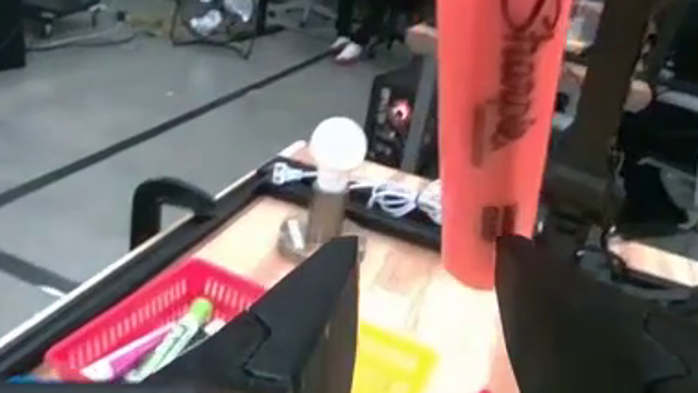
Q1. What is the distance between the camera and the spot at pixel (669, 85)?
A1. 194.2cm

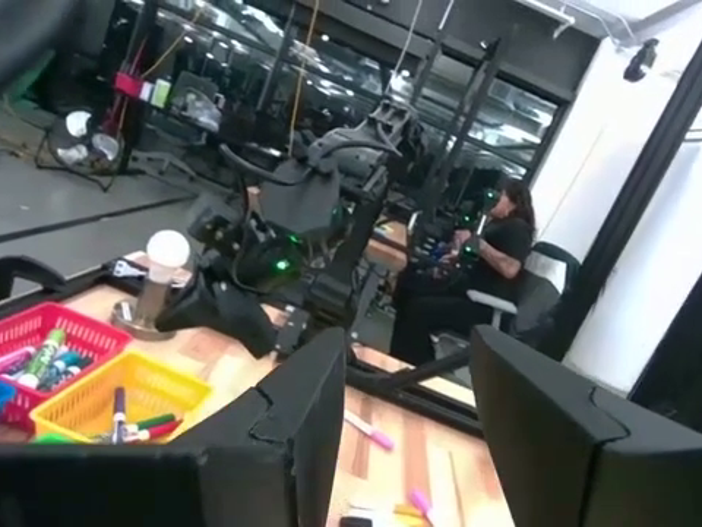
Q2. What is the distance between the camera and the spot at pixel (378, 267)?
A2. 205.0cm

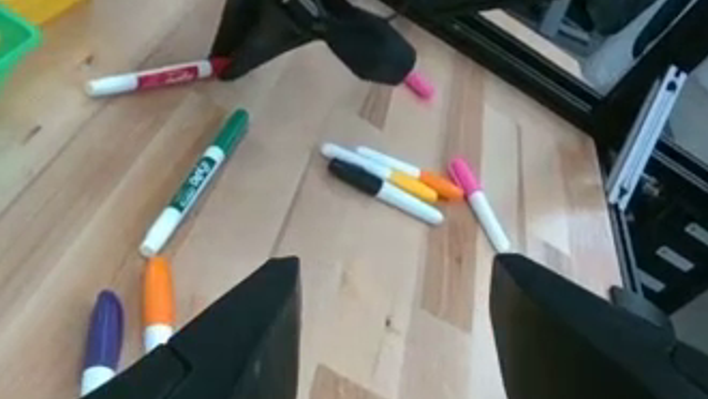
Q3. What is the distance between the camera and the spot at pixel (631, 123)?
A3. 71.6cm

